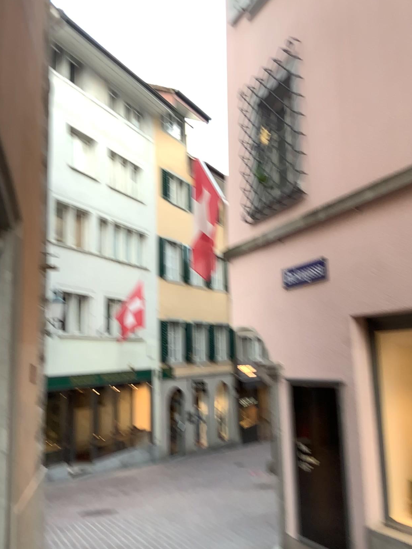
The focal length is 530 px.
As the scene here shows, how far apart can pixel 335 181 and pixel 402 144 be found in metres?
0.86

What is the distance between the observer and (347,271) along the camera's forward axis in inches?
187

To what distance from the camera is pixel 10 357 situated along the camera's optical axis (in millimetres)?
3132

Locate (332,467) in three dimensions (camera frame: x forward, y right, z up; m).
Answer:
(4.94, 1.18, -1.80)

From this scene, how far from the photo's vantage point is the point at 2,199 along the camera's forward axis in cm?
302

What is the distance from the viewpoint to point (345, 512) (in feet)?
15.5

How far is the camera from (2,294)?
314cm

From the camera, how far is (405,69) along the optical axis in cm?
416

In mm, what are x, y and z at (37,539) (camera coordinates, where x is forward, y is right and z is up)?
(3962, -1247, -1965)

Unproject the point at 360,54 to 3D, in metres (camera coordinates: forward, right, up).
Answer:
(4.70, 1.36, 1.93)

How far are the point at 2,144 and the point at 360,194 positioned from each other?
9.60ft

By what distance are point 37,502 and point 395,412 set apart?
3.08 meters

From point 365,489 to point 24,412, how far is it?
112 inches

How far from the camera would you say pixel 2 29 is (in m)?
2.61

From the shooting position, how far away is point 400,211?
13.8 feet

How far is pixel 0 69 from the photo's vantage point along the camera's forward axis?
264 centimetres
